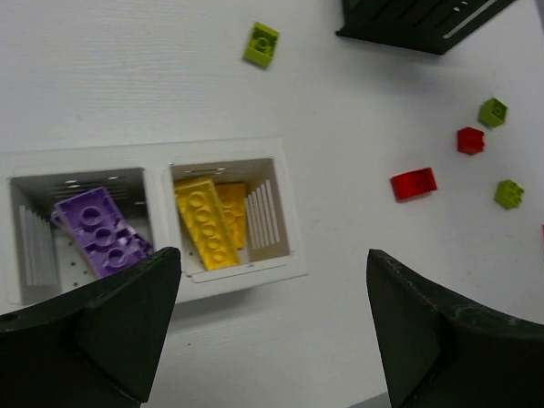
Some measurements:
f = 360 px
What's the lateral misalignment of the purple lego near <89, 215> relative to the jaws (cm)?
left: 12.5
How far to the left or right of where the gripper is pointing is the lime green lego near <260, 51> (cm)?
left: 2.5
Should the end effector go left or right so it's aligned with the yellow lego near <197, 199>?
left
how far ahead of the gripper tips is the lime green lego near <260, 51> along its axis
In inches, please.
12.8
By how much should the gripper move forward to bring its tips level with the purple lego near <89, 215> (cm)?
6.7
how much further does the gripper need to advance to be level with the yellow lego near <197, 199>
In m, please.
0.108
